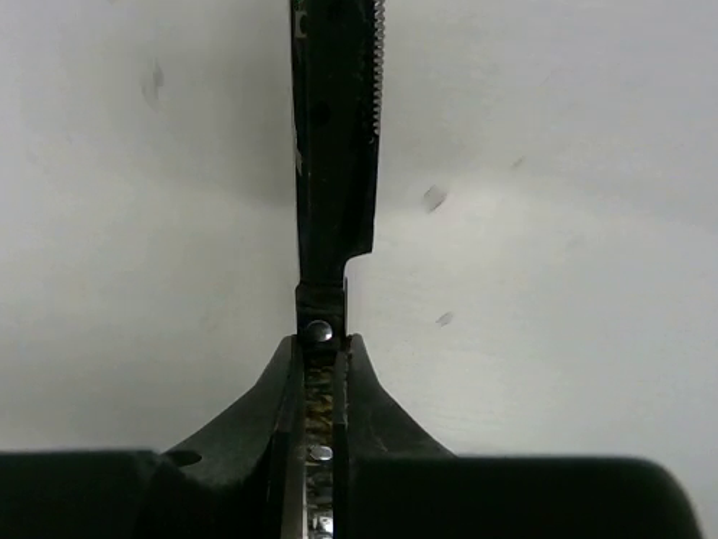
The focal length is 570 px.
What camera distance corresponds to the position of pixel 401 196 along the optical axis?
17.7cm

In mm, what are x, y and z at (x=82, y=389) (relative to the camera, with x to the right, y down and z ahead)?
(-113, 49, 228)

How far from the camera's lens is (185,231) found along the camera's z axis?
187mm

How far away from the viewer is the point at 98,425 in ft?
0.78

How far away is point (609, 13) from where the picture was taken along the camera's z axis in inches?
5.80

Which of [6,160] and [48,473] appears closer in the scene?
[48,473]

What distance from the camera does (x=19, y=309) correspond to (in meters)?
0.21

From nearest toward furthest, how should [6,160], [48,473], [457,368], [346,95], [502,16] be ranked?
1. [48,473]
2. [346,95]
3. [502,16]
4. [6,160]
5. [457,368]

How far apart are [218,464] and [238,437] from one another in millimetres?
13

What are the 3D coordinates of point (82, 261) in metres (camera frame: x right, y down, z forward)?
(-0.096, -0.003, 0.195)

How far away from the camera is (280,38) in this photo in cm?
15.4

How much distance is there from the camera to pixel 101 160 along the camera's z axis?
0.577 feet

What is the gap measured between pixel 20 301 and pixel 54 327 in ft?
0.05

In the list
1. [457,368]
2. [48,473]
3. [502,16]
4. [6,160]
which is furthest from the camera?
[457,368]

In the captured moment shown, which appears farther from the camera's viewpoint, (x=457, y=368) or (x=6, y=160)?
(x=457, y=368)

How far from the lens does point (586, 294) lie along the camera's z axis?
191 mm

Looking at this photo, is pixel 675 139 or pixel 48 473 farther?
pixel 675 139

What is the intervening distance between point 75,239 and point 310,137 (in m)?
0.12

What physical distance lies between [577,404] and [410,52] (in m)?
0.14

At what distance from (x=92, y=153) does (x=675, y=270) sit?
7.41 inches

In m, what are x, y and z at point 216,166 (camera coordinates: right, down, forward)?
(-0.044, -0.032, 0.174)

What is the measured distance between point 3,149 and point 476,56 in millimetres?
146

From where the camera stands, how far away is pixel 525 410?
219mm
